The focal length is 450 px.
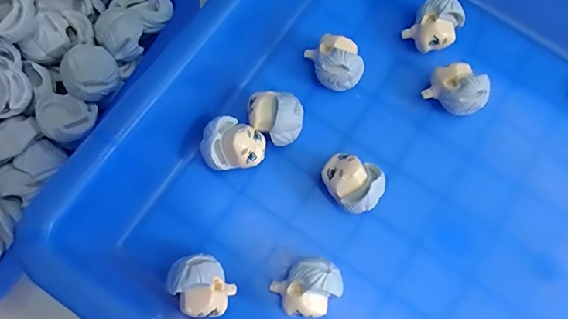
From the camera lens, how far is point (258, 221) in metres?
0.21

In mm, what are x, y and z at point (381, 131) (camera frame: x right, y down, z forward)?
(49, -14, 229)

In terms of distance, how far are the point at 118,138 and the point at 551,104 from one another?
0.711 ft

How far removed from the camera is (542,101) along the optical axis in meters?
0.24

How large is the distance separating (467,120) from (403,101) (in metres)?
0.03

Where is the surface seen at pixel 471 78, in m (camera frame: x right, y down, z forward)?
(0.088, -0.038, 0.212)

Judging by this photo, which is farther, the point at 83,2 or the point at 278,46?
the point at 278,46

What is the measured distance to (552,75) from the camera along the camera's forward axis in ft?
0.80

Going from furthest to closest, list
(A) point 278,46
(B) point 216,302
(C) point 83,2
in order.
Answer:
(A) point 278,46 > (C) point 83,2 > (B) point 216,302

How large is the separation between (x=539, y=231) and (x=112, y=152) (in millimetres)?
196

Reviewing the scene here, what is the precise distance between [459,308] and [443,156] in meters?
0.07

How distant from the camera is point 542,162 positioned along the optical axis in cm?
22.8

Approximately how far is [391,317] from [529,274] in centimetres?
6.9

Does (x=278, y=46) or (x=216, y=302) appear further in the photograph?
(x=278, y=46)

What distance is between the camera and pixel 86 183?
0.16m

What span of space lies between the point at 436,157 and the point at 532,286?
7.4 cm

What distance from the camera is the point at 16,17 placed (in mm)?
180

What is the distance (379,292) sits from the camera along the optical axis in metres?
0.21

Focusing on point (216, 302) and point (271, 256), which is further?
point (271, 256)

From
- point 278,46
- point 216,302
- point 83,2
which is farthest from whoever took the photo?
point 278,46

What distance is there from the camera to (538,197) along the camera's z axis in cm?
22.2

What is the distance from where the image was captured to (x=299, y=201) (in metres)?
0.22

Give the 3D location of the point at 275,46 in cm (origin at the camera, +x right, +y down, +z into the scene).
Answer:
(-0.4, -5.9, 23.5)
